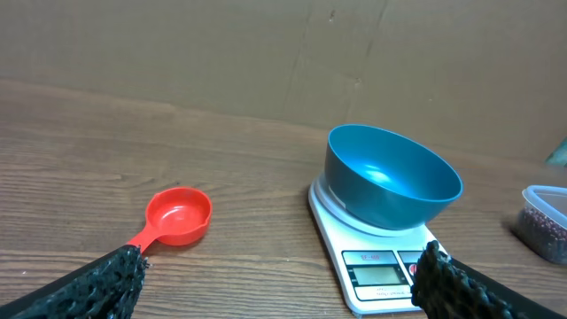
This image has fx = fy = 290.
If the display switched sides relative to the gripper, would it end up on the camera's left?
Yes

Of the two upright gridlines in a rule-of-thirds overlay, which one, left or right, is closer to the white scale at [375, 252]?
Right

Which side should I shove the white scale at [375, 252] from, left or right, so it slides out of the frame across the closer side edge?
Left

